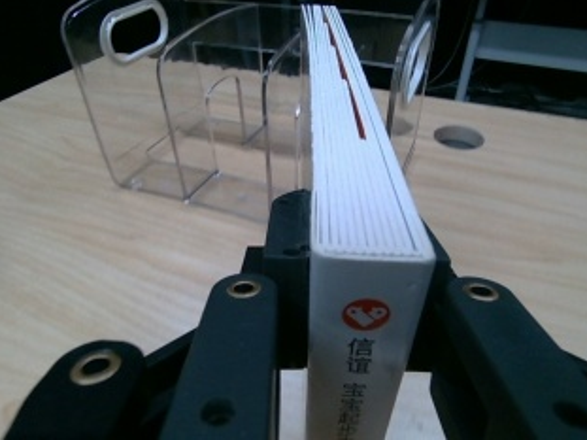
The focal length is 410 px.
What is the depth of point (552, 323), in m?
0.247
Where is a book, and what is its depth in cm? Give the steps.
Position in the image: (363, 193)
Edges: (310, 223), (419, 222)
Size in the image = √((419 − 310)² + (223 − 222)²) = 109 px
Real size ≈ 1.9 cm
Distance from the camera = focal length × real size / size in the image = 410 × 1.9 / 109 = 7.1 cm
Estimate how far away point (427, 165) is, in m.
0.382
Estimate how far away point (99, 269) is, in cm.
29.2
